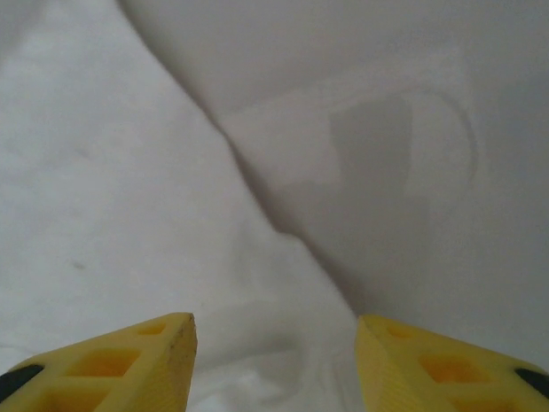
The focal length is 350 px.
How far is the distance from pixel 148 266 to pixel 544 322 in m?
0.157

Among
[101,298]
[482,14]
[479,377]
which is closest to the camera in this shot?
[479,377]

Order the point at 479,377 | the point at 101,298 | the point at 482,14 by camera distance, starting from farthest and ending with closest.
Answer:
the point at 101,298
the point at 482,14
the point at 479,377

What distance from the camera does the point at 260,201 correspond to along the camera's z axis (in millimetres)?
139

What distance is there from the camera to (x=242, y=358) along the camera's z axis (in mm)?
156

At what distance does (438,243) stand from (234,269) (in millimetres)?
80

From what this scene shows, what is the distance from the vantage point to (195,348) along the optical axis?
97 mm

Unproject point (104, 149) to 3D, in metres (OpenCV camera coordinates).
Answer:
(-0.075, -0.025, 0.151)

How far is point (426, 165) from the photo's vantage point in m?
0.122

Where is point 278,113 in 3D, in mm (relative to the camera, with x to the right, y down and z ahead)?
(1, -35, 130)

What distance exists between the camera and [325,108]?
0.413ft

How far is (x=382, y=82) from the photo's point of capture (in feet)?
0.393

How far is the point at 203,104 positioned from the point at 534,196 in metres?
0.122

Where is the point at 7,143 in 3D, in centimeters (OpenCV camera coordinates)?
(-12.8, -3.0, 16.4)

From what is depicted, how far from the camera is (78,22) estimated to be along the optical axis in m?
0.142

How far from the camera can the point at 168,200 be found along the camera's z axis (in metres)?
0.149

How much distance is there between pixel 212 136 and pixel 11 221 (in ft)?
0.389

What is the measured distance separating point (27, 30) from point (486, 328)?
22.2 centimetres

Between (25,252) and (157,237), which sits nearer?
(157,237)

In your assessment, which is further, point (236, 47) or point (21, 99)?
point (21, 99)

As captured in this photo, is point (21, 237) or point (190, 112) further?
point (21, 237)

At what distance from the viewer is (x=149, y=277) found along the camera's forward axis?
0.523 ft

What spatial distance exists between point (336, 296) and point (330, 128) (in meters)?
0.066
